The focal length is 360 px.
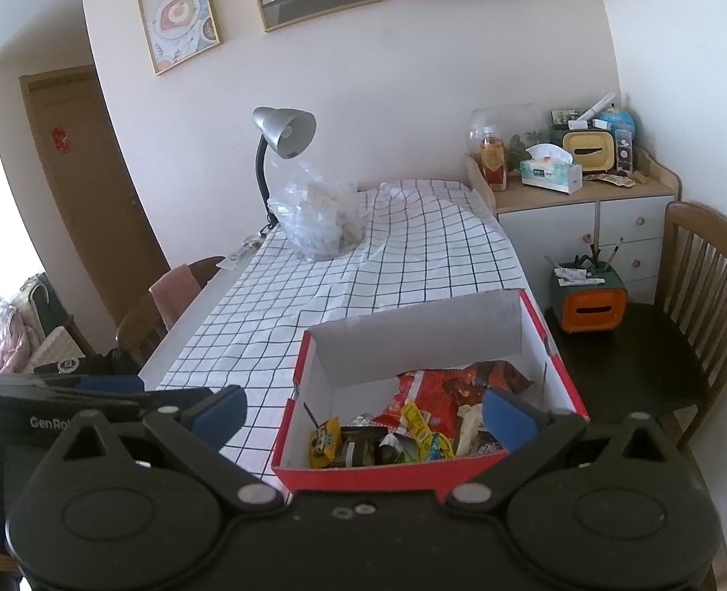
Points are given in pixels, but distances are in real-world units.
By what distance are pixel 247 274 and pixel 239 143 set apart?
0.53m

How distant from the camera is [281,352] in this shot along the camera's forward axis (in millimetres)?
622

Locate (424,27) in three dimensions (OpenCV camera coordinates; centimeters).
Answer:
(18.7, -83.7, 90.0)

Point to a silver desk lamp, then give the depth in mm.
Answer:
(283, 130), 830 mm

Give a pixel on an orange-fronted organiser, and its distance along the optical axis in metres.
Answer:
[588,303], 0.778 metres

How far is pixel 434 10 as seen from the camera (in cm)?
86.3

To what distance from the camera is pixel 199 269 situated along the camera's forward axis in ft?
3.53

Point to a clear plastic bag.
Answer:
(321,221)

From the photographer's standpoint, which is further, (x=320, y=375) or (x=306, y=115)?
(x=306, y=115)

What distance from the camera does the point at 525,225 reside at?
851mm

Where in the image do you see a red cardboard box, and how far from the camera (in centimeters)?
(566, 377), 29.6 centimeters

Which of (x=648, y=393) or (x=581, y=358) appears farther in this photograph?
(x=581, y=358)

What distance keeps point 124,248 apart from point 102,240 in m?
0.22

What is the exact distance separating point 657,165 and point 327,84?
1.08m

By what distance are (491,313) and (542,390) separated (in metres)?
0.12

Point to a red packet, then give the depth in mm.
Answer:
[422,387], 428 mm

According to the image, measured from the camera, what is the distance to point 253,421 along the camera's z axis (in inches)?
19.53

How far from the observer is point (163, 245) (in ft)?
4.61

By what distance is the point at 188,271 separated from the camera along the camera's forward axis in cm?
105.6

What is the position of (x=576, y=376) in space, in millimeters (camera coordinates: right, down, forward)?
(510, 192, 753)

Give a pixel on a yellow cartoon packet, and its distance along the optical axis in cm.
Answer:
(435,442), 35.6 cm

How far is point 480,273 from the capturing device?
26.42 inches

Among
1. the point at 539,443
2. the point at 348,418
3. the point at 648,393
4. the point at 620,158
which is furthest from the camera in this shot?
the point at 620,158
